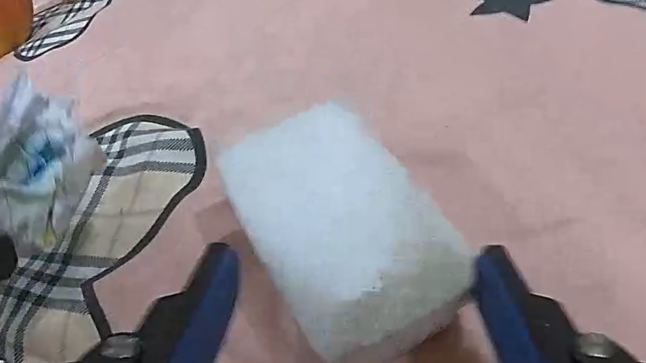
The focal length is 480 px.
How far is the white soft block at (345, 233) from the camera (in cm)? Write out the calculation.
Physical span ~ 4.6 cm
Edges: (271, 277), (420, 189)
Apparent span = sqrt((420 - 271)**2 + (277 - 189)**2) = 173 px
Depth = focal length * physical span / apparent span = 480 * 4.6 / 173 = 12.8 cm
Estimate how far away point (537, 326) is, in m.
0.080
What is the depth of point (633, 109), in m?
0.167
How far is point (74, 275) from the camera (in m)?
0.169
